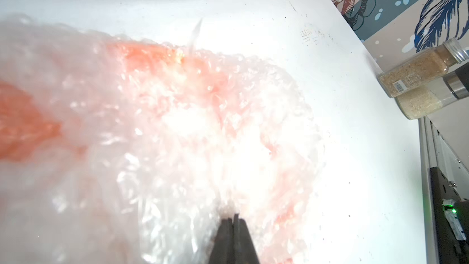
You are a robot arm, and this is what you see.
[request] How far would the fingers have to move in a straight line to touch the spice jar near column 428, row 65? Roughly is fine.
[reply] 45cm.
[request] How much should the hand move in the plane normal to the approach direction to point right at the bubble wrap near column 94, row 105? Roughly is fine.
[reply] 6cm left, 6cm up.
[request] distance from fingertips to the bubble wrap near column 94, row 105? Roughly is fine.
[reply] 8cm.
